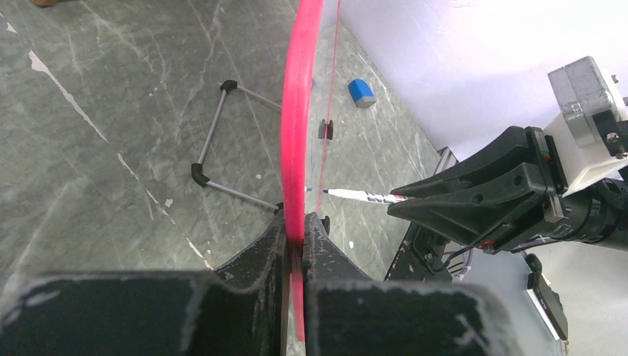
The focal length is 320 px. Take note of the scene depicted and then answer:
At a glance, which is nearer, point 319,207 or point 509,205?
point 509,205

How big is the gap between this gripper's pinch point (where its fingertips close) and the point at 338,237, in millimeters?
289

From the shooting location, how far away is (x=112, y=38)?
33.1 cm

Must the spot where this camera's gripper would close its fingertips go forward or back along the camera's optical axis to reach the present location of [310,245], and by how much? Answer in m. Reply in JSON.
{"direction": "back", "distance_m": 0.050}

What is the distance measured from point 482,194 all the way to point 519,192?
2.9 cm

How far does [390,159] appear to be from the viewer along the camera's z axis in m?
0.603

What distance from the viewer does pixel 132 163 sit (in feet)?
0.967

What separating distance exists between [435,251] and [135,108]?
49.7 centimetres

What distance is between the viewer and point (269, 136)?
1.382 feet

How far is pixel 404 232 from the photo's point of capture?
0.534m

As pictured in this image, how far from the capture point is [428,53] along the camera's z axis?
0.721 meters

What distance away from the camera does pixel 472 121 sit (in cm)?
74.4

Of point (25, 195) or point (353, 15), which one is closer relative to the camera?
point (25, 195)

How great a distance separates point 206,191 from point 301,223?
0.249 meters

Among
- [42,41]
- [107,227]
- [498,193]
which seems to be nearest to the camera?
[498,193]

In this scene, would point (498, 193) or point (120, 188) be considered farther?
point (120, 188)

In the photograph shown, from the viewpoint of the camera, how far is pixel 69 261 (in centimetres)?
23.7

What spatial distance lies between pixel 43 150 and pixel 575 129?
37.9cm

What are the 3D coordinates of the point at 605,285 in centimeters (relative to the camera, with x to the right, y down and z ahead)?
(72.7, 26.1, 78.6)

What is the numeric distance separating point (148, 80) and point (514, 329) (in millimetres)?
788

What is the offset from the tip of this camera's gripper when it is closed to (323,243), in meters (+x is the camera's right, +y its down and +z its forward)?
(0.010, 0.003, -0.048)

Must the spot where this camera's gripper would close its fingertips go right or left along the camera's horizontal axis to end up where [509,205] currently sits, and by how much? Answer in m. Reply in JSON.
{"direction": "right", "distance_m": 0.151}

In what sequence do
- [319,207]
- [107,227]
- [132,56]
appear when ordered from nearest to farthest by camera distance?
[107,227] → [132,56] → [319,207]

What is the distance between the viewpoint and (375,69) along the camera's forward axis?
0.717 metres

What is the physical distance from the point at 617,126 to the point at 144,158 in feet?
1.159

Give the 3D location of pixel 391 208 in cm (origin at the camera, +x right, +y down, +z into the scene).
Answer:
(7.2, 2.6, 29.2)

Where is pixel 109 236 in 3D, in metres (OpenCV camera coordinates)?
(-0.167, 0.046, 0.259)
